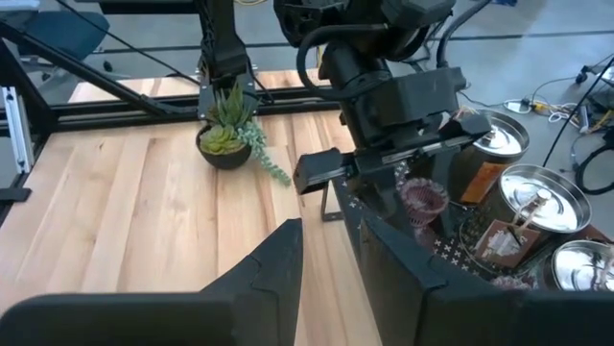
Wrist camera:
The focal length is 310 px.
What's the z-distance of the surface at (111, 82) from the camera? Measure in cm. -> ~59.0 centimetres
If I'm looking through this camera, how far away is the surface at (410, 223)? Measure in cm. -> ~25.7 centimetres
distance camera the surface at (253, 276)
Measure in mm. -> ~63 millimetres
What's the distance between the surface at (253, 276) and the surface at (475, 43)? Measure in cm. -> ~352.5 centimetres
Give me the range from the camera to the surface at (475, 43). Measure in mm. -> ~2930 millimetres
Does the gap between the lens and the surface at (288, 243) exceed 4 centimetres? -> yes
